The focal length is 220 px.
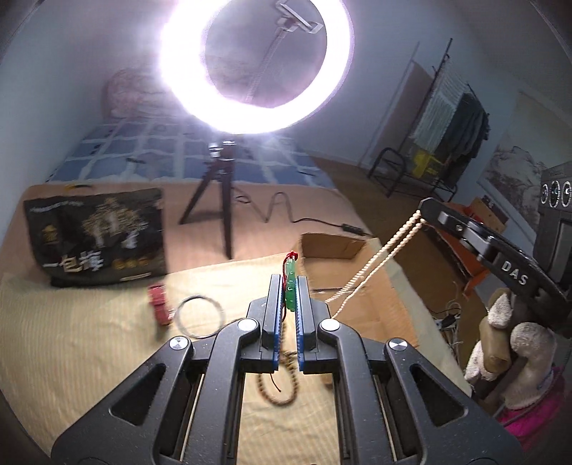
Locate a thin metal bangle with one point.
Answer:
(200, 315)

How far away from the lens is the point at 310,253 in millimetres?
431

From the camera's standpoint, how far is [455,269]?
1.302 metres

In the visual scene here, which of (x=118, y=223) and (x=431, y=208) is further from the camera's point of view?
(x=118, y=223)

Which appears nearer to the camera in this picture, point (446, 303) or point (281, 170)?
point (281, 170)

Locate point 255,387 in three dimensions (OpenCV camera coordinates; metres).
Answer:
(-0.041, 0.209, 0.228)

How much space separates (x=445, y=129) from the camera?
1.595 metres

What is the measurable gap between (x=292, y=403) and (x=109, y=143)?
2.928 feet

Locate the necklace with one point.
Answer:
(379, 258)

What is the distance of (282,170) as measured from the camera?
2.454 ft

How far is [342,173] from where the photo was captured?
1.846 metres

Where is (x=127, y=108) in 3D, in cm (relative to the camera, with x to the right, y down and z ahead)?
(-73.0, -53.7, 70.1)

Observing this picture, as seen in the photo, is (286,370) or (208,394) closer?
(208,394)

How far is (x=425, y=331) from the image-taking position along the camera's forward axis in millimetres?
384

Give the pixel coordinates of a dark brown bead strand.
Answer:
(279, 386)

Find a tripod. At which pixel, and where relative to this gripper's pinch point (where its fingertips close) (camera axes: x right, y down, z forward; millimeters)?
(226,201), offset (-97, -75, 219)

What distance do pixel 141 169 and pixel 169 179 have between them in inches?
3.96

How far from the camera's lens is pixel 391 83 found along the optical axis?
5.107 feet

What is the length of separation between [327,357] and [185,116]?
111.5cm

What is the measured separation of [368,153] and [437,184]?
0.920m

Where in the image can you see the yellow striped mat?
(89,340)

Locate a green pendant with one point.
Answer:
(290, 290)

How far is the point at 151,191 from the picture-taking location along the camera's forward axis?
0.236 metres
